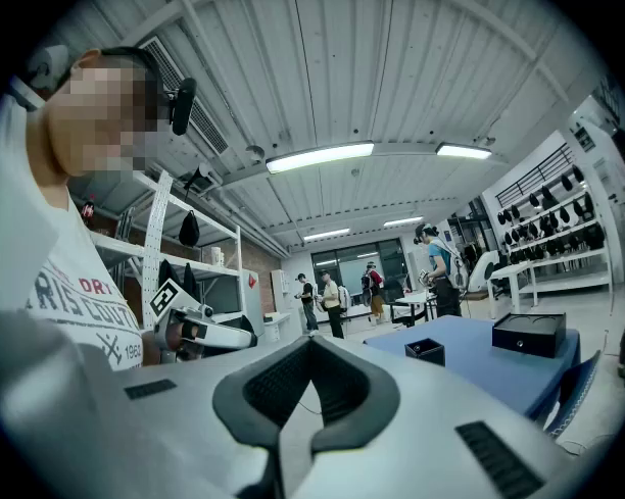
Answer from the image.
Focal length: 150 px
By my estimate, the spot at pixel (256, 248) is 3.5 m from the camera.
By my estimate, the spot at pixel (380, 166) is 2.3 m from the camera.
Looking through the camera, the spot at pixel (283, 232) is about 3.6 m away.
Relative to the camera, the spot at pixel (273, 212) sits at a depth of 3.1 m.
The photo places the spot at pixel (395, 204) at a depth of 3.6 m.
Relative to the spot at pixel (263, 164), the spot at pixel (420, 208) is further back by 1.7 m.
